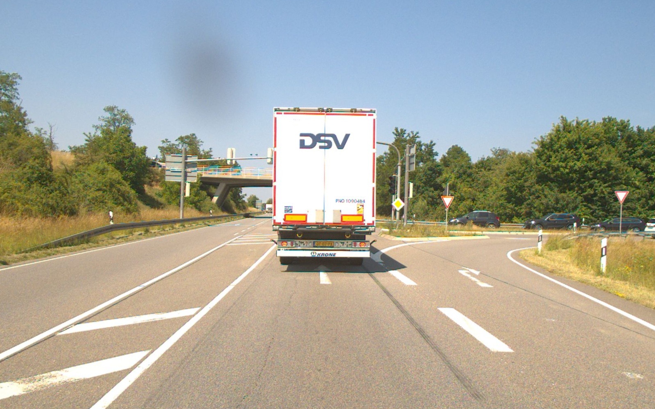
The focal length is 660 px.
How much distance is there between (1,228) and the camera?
23730 millimetres

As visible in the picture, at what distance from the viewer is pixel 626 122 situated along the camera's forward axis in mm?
64329

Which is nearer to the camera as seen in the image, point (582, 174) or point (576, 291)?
point (576, 291)

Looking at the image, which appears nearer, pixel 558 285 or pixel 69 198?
pixel 558 285

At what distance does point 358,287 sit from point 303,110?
5211 millimetres

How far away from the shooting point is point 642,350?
290 inches

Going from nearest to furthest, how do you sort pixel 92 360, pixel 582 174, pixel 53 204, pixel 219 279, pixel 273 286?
1. pixel 92 360
2. pixel 273 286
3. pixel 219 279
4. pixel 53 204
5. pixel 582 174

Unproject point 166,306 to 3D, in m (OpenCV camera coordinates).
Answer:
(-2.45, 1.48, 10.02)

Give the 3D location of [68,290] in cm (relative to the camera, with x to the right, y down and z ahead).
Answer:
(-469, 148, 1198)

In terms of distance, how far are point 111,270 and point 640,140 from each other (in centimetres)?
6092

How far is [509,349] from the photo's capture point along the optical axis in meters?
7.32

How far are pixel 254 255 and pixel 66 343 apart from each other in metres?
13.9

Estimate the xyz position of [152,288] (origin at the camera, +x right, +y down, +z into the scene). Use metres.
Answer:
(-3.23, 1.48, 12.18)

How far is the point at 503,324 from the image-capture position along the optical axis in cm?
887

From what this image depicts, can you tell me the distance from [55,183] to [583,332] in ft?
115

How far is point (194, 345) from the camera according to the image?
720 centimetres

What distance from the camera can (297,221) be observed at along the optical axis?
16.3 metres

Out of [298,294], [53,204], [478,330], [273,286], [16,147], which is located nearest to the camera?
[478,330]

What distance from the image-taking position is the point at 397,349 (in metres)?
7.24

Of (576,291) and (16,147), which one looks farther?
(16,147)

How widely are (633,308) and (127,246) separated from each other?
19.1 meters

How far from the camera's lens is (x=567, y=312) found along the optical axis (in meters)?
10.1

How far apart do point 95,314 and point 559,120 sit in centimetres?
6375
